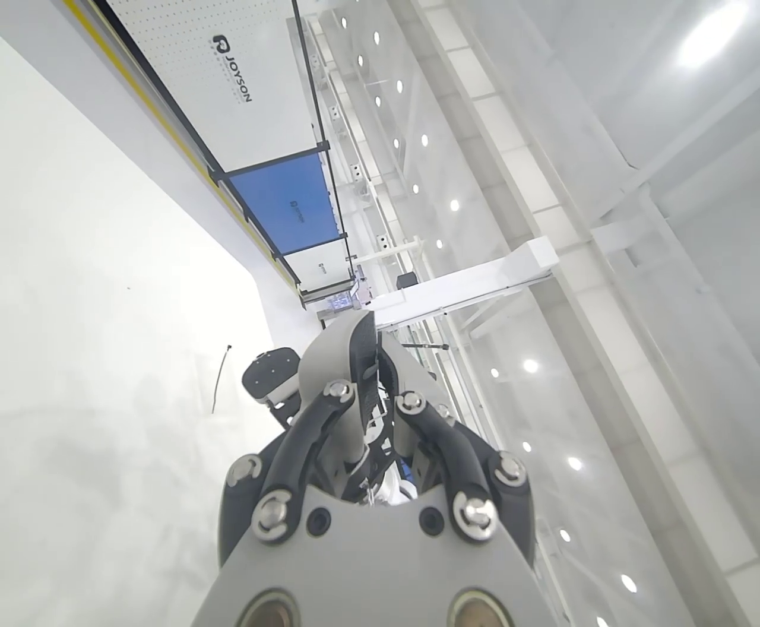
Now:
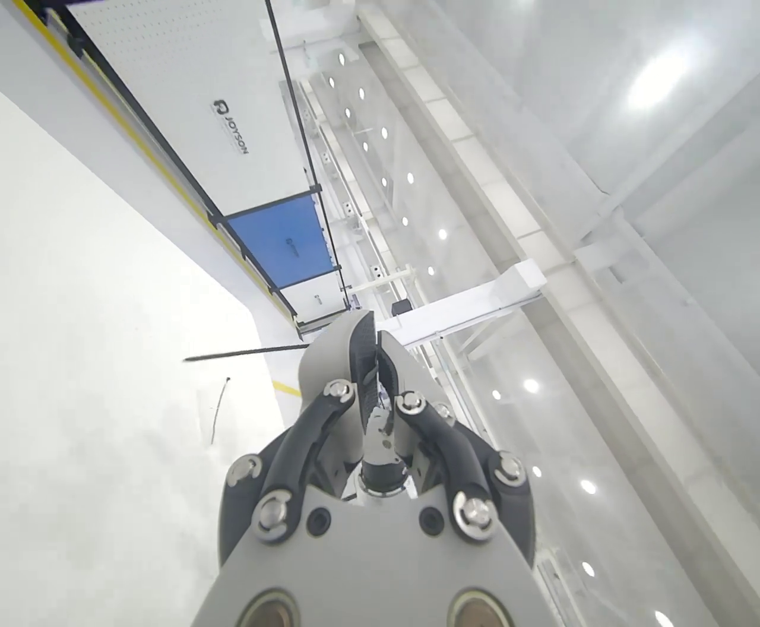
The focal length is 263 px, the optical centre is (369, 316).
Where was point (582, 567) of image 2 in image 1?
[559, 533]
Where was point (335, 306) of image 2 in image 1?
[340, 276]
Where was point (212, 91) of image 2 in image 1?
[211, 24]
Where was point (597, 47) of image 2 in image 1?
out of view
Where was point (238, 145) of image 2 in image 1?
[240, 91]
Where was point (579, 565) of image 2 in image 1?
[556, 531]
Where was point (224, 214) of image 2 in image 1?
[226, 170]
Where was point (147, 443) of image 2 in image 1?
[144, 410]
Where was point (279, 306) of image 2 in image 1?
[283, 273]
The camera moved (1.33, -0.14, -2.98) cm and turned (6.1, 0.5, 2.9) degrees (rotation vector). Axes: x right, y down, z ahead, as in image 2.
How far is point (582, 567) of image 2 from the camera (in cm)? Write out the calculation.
Match in image 1: (559, 533)
Lens distortion: small
With the camera's turn undone = (559, 533) rotated by (-6.1, -0.5, -2.9) degrees = (587, 572)
Disparity in x = 587 − 582 = 5 px, too small to triangulate
Estimated depth ≈ 352.1 cm
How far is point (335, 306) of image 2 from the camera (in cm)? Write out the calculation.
Match in image 1: (340, 276)
Lens distortion: small
With the camera's turn undone = (340, 276) rotated by (-6.1, -0.5, -2.9) degrees = (337, 306)
Disparity in x = 337 − 335 = 2 px, too small to triangulate
Estimated depth ≈ 289.6 cm
